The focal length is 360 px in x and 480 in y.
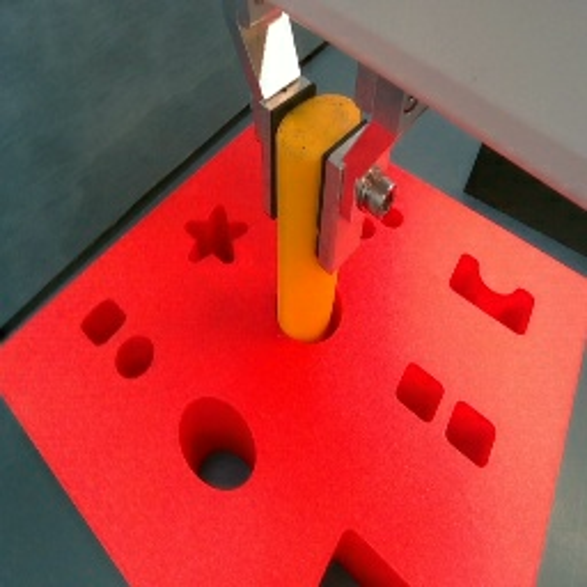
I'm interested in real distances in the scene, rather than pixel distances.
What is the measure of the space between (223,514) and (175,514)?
0.019m

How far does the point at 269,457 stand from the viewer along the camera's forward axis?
151 millimetres

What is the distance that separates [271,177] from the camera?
0.452 feet

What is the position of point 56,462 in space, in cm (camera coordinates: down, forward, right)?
(5.2, 14.9, -9.6)

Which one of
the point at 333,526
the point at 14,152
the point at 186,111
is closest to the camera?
the point at 333,526

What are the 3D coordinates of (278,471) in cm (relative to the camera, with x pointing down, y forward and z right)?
(5.4, 14.9, -0.3)

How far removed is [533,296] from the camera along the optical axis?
7.68 inches

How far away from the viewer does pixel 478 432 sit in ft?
0.547

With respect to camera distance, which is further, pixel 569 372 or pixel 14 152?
pixel 14 152

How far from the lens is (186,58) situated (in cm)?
32.5

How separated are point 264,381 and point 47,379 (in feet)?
0.335

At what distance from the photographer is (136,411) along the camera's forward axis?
16.0 centimetres

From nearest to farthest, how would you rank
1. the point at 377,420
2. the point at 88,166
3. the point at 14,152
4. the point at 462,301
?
1. the point at 377,420
2. the point at 462,301
3. the point at 14,152
4. the point at 88,166

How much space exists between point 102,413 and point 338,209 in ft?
0.403

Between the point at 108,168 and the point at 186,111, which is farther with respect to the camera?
the point at 186,111

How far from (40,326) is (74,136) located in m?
0.137

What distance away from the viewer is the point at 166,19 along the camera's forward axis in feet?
1.030

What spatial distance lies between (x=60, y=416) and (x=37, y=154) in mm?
167

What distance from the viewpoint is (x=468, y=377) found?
171 millimetres

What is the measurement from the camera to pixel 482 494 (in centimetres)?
14.5

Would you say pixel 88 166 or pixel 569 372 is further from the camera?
pixel 88 166

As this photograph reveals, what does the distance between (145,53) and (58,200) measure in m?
0.120

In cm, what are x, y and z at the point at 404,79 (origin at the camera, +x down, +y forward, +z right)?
(-3.3, 7.2, 2.4)
